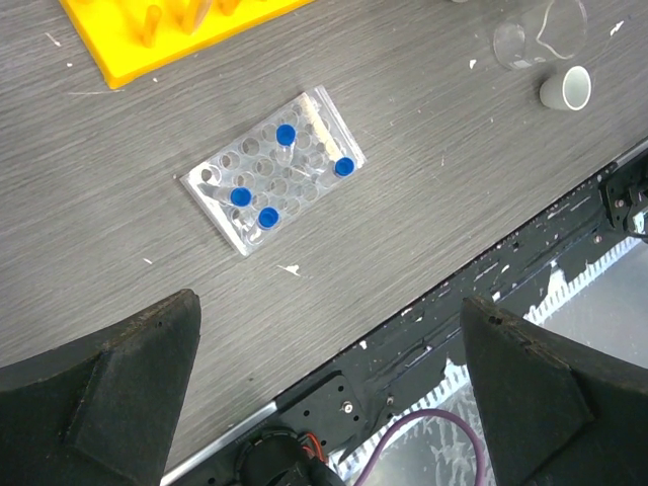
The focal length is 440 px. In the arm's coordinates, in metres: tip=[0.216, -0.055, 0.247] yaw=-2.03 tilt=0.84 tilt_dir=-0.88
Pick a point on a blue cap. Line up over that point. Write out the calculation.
Blue cap: pixel (287, 134)
Where the gripper would land: (216, 235)
Error right in the image ≈ 0.036 m
Error up in the image ≈ 0.075 m
Image right, in the arm's axes = (cos(yaw), sin(yaw)) = (cos(-2.03), sin(-2.03)) = (-0.443, -0.896)
Image up, in the arm's axes = (-sin(yaw), cos(yaw)) = (0.896, -0.443)
Move = error right · image right + error up · image up = 0.036 · (-0.443, -0.896) + 0.075 · (0.896, -0.443) = (0.051, -0.065) m
Goal = tip + move = (0.216, -0.055) + (0.051, -0.065) = (0.267, -0.120) m
Distance to move = √(0.051² + (-0.065)²) = 0.083 m
Lined up before the move (within 0.02 m)? 0.083 ≥ 0.02, so no
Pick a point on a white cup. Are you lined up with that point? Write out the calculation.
White cup: pixel (567, 90)
Where the gripper would land: (216, 235)
Error right in the image ≈ 0.364 m
Error up in the image ≈ 0.143 m
Image right, in the arm's axes = (cos(yaw), sin(yaw)) = (cos(-2.03), sin(-2.03)) = (-0.443, -0.896)
Image up, in the arm's axes = (-sin(yaw), cos(yaw)) = (0.896, -0.443)
Move = error right · image right + error up · image up = 0.364 · (-0.443, -0.896) + 0.143 · (0.896, -0.443) = (-0.033, -0.389) m
Goal = tip + move = (0.216, -0.055) + (-0.033, -0.389) = (0.183, -0.444) m
Distance to move = √((-0.033)² + (-0.389)²) = 0.390 m
Lined up (within 0.02 m)? 0.390 ≥ 0.02, so no
